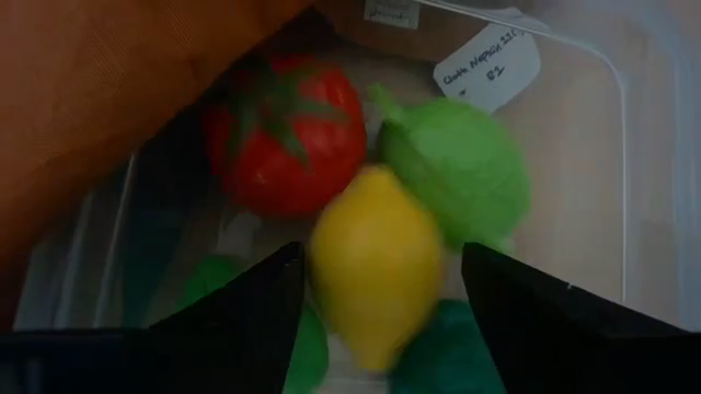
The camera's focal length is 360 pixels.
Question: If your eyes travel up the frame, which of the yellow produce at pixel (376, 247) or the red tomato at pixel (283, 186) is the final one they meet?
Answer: The red tomato

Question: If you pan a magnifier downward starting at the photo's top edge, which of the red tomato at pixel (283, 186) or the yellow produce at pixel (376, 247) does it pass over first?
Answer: The red tomato

